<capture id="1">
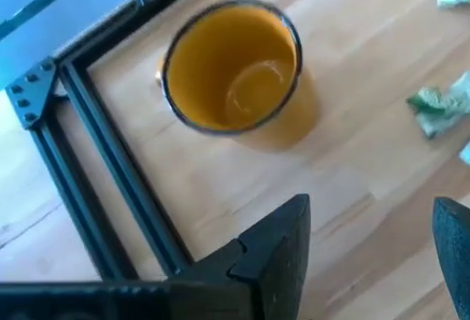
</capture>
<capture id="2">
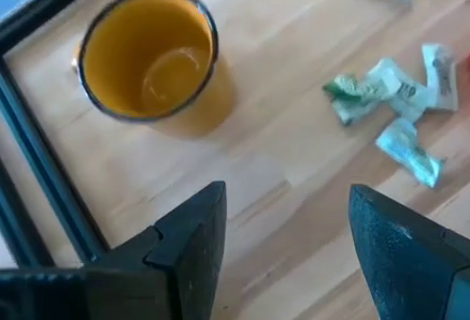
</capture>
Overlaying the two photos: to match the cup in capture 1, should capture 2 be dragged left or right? Right.
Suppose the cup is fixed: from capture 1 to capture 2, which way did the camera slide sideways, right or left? Right.
